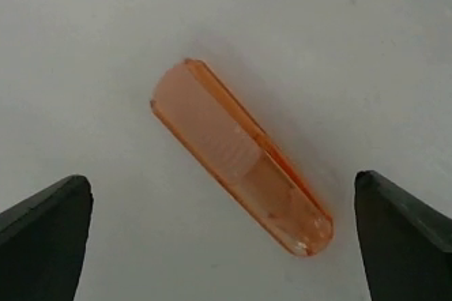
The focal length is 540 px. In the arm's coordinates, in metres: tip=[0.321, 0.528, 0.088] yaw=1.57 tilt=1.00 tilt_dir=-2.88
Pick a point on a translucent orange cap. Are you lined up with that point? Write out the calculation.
Translucent orange cap: pixel (194, 105)
Where the gripper would land, going straight down: (274, 178)
Error right in the image ≈ -0.029 m
Error up in the image ≈ 0.027 m
Image right, in the arm's axes = (cos(yaw), sin(yaw)) = (cos(1.57), sin(1.57)) = (0.001, 1.000)
Image up, in the arm's axes = (-sin(yaw), cos(yaw)) = (-1.000, 0.001)
Move = error right * image right + error up * image up = -0.029 * (0.001, 1.000) + 0.027 * (-1.000, 0.001) = (-0.027, -0.029) m
Goal = tip + move = (0.321, 0.528) + (-0.027, -0.029) = (0.294, 0.499) m
Length of the move = sqrt((-0.027)^2 + (-0.029)^2) = 0.040 m
Lined up (within 0.02 m)? 0.040 >= 0.02, so no
